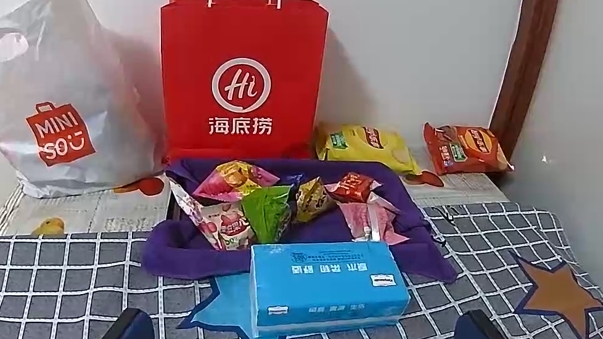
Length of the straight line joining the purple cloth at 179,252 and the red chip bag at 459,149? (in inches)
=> About 22.1 inches.
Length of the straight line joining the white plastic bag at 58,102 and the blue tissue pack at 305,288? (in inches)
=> About 15.6 inches.
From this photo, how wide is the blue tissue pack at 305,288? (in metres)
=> It's about 0.092 metres across.
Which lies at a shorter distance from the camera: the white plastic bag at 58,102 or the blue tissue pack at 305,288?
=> Pretty sure it's the blue tissue pack.
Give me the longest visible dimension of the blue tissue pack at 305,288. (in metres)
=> I'd put the blue tissue pack at 305,288 at 0.156 metres.
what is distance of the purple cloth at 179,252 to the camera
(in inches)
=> That's 15.8 inches.
